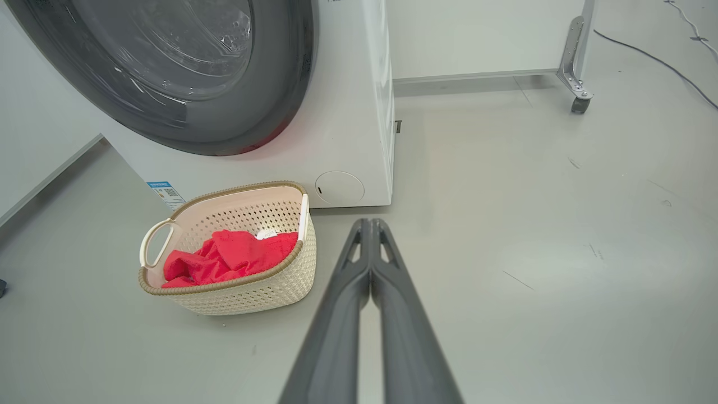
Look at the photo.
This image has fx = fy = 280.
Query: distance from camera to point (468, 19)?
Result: That's 81.8cm.
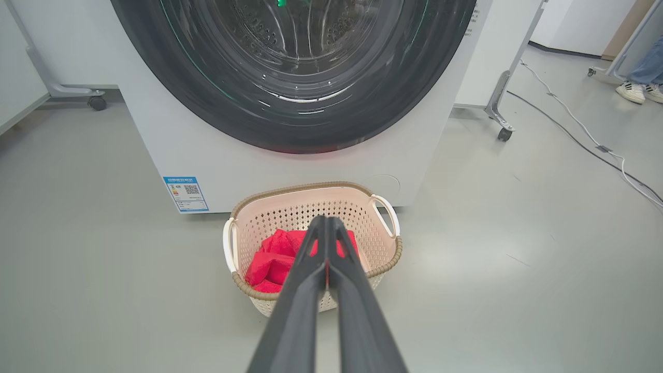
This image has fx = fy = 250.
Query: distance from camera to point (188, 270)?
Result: That's 51.0cm.
